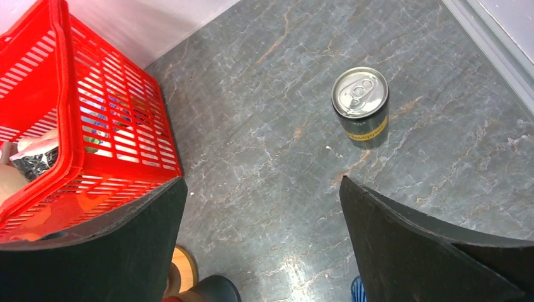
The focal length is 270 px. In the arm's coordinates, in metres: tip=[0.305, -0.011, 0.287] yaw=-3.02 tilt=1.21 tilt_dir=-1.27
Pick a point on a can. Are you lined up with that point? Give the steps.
Can: pixel (360, 90)
Spot straight below the gripper: (348, 211)
Gap right in the image ≈ 0.046 m
Gap up in the image ≈ 0.107 m
Image right, in the arm's axes = (cos(yaw), sin(yaw)) = (cos(-3.02), sin(-3.02)) = (-0.993, -0.121)
Image up, in the arm's axes = (-sin(yaw), cos(yaw)) = (0.121, -0.993)
Move = gap right × image right + gap up × image up = 0.046 × (-0.993, -0.121) + 0.107 × (0.121, -0.993) = (-0.033, -0.112) m
New position = tip + move = (0.305, -0.011) + (-0.033, -0.112) = (0.272, -0.123) m
Distance to move = √((-0.033)² + (-0.112)²) = 0.117 m
Lined up (within 0.02 m)? 0.117 ≥ 0.02, so no
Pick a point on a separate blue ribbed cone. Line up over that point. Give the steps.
Separate blue ribbed cone: pixel (356, 289)
Spot straight below the gripper: (348, 211)
Gap right in the image ≈ 0.002 m
Gap up in the image ≈ -0.102 m
Image right, in the arm's axes = (cos(yaw), sin(yaw)) = (cos(-3.02), sin(-3.02)) = (-0.993, -0.121)
Image up, in the arm's axes = (-sin(yaw), cos(yaw)) = (0.121, -0.993)
Move = gap right × image right + gap up × image up = 0.002 × (-0.993, -0.121) + (-0.102) × (0.121, -0.993) = (-0.014, 0.101) m
New position = tip + move = (0.305, -0.011) + (-0.014, 0.101) = (0.291, 0.090) m
Distance to move = √((-0.014)² + 0.101²) = 0.102 m
Lined up before moving (within 0.02 m)? 0.102 ≥ 0.02, so no
